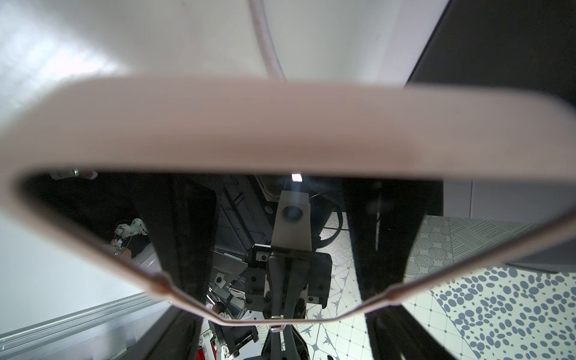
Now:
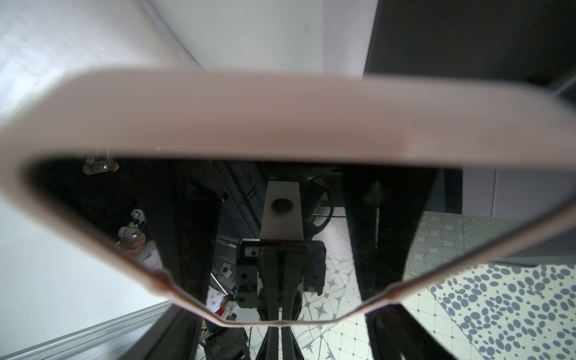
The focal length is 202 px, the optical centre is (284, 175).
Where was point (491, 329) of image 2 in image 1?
[483, 327]
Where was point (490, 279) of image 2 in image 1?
[487, 280]
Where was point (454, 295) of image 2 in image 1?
[451, 293]
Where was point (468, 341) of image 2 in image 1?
[460, 336]
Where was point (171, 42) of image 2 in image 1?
[268, 49]
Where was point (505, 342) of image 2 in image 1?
[495, 339]
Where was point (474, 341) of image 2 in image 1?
[466, 336]
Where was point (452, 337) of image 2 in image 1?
[446, 331]
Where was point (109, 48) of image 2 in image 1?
[219, 54]
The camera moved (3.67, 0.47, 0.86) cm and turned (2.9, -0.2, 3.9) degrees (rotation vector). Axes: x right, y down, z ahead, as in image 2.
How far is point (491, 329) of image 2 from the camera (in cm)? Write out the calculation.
Match in image 1: (483, 327)
Lens distortion: small, but non-square pixels can throw off triangulation
Depth ≈ 52.1 cm
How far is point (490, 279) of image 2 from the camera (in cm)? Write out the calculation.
Match in image 1: (487, 280)
Lens distortion: small, but non-square pixels can throw off triangulation
Depth ≈ 54.5 cm
